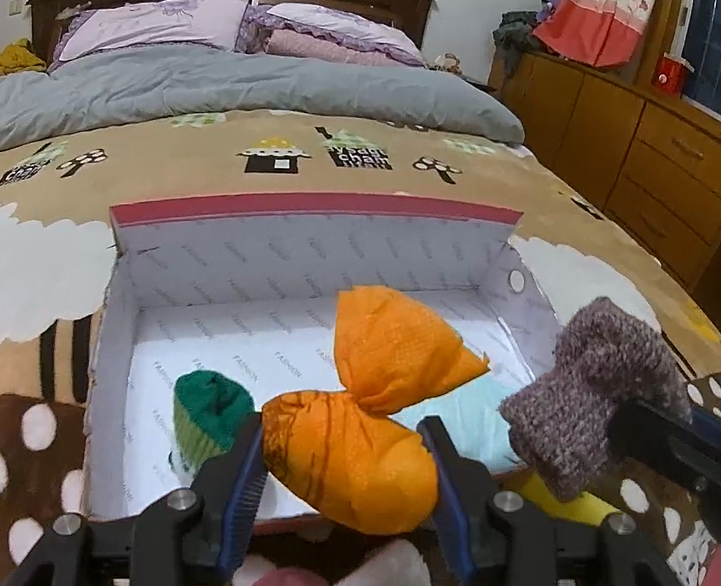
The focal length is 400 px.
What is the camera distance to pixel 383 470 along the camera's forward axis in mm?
90

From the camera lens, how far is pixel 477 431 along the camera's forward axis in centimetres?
20.8

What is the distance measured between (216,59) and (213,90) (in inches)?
7.76

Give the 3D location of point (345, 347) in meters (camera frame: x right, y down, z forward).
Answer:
(-0.004, 0.015, 0.109)

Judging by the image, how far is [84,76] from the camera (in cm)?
77.3

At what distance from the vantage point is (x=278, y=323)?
271 mm

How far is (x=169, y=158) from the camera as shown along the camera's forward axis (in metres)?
0.53

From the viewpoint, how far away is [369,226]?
0.846ft

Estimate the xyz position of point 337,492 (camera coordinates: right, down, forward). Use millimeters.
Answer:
(-5, 50, 91)

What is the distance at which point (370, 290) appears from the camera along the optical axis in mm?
118

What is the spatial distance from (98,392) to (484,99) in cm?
105.5

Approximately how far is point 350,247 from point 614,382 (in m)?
0.19

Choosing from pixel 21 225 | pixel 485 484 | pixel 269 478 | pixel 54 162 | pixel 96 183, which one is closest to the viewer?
pixel 485 484

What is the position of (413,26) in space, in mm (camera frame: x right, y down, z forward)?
(303, -1453, 1786)

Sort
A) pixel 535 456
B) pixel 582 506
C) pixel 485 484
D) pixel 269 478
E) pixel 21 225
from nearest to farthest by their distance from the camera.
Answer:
pixel 485 484 → pixel 535 456 → pixel 582 506 → pixel 269 478 → pixel 21 225

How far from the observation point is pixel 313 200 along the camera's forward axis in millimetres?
233

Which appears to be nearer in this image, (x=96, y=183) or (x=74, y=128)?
(x=96, y=183)

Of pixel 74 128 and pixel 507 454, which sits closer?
pixel 507 454

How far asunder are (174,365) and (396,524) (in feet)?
0.63

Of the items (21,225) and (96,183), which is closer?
(21,225)

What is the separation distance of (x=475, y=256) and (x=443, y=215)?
5.7 cm

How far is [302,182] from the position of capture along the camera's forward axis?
512 mm

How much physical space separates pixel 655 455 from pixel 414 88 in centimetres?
96.6
